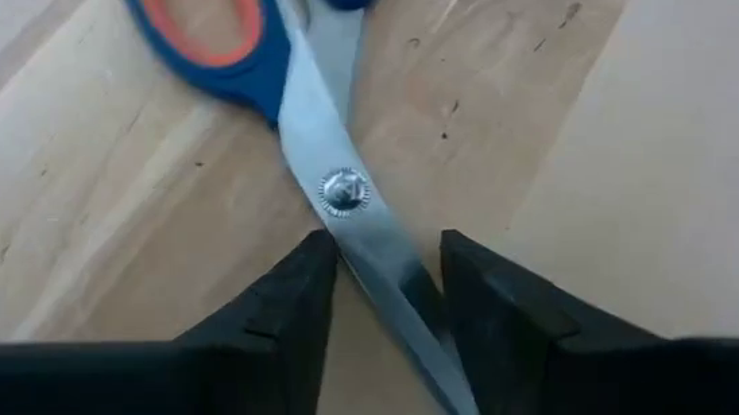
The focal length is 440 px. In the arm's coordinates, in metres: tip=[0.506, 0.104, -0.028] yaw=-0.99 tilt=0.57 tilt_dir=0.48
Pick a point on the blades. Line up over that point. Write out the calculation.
Blades: pixel (371, 247)
Where the gripper would land: (382, 248)
Error right in the picture ≈ -0.004 m
Error up in the picture ≈ 0.000 m
Picture right, in the arm's axes = (cos(yaw), sin(yaw)) = (cos(-0.99), sin(-0.99)) = (0.549, -0.836)
Picture up, in the arm's axes = (-sin(yaw), cos(yaw)) = (0.836, 0.549)
Move = error right × picture right + error up × picture up = -0.004 × (0.549, -0.836) + 0.000 × (0.836, 0.549) = (-0.002, 0.003) m
New position = tip + move = (0.506, 0.104) + (-0.002, 0.003) = (0.504, 0.107) m
Length of the move = √((-0.002)² + 0.003²) = 0.004 m
Lined up to begin with (within 0.02 m)? 0.004 < 0.02, so yes
